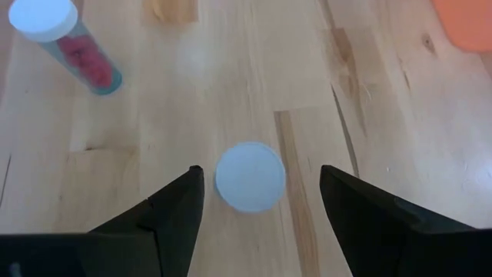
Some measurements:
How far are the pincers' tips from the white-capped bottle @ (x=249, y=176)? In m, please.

0.02 m

